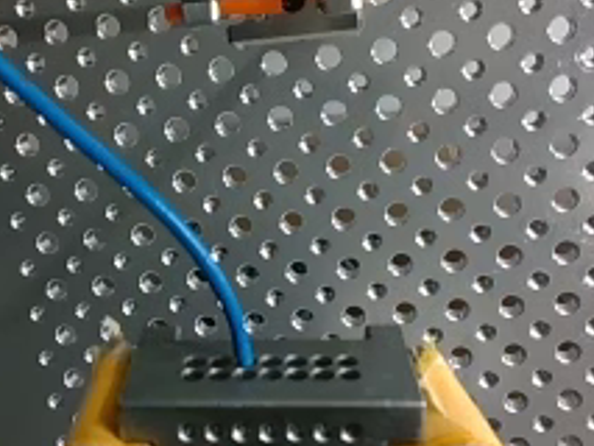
> How far is the perforated counter at (587, 268) from where the picture was taken?
319 mm
> From the camera's point of view, is point (327, 124) more than 700 mm away?
No
> What's the range from the camera to point (177, 296)?
336 mm
> Find the distance between point (327, 124) and the perforated counter at (587, 268).
111 mm
